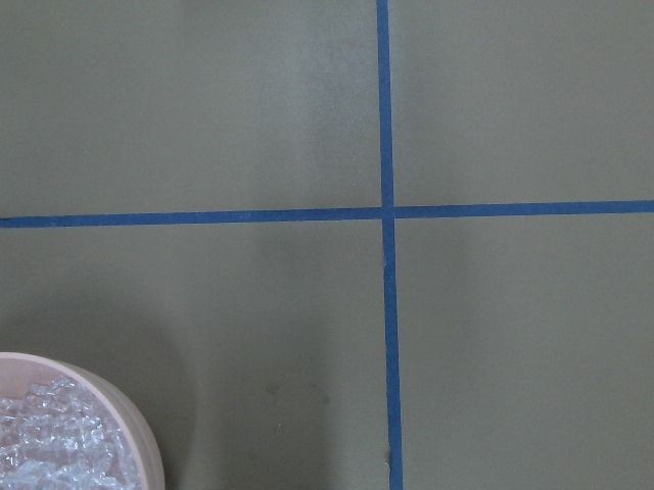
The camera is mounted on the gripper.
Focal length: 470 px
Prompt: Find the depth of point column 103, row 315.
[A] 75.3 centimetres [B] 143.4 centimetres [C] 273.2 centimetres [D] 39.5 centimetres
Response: D

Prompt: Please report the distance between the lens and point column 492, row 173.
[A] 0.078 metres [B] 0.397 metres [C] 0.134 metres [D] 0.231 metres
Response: B

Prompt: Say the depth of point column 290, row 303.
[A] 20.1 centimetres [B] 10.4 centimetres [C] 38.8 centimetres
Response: C

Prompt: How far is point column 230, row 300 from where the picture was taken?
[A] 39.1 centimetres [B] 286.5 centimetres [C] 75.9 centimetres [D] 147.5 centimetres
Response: A

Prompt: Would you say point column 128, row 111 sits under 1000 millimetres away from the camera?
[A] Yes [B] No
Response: A

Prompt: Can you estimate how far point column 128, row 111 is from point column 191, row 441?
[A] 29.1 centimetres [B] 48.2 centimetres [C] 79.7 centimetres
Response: A

